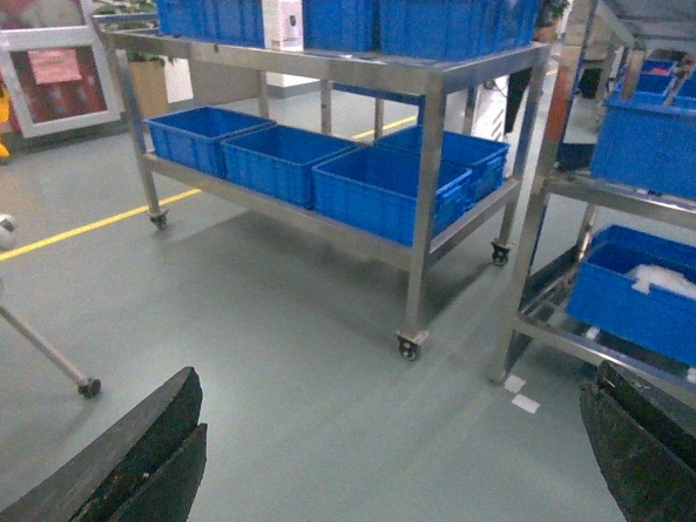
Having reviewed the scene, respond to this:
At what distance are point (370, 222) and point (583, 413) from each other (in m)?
1.379

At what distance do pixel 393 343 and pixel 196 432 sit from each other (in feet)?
5.112

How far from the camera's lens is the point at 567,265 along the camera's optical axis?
1.692 metres

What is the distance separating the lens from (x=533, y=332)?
1.292 meters

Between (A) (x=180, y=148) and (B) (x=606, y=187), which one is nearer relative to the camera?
(B) (x=606, y=187)

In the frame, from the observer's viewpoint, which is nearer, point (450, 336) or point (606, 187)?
point (606, 187)

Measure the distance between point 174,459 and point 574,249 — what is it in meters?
1.862

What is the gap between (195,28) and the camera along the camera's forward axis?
1.813m

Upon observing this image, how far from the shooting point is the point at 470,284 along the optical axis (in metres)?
1.929

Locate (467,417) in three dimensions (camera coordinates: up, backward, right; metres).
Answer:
(-0.449, -1.350, 0.343)

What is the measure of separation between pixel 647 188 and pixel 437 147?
0.479m

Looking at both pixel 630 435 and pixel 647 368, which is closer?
pixel 630 435

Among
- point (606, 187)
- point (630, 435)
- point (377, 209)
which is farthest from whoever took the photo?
point (377, 209)

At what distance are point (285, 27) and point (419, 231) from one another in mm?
761

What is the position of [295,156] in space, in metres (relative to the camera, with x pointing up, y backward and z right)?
(0.439, -2.009, -0.221)

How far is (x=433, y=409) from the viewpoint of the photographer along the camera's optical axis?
54.01 inches

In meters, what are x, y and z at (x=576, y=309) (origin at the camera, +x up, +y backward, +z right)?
(-0.135, -1.308, 0.638)

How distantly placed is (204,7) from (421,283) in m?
1.265

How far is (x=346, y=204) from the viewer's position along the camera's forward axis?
151.1 cm

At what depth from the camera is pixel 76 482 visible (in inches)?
2.70

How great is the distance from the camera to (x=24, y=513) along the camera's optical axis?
0.215 feet

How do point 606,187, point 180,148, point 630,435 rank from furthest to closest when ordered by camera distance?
point 180,148 → point 606,187 → point 630,435

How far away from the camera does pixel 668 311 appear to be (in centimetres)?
115.6
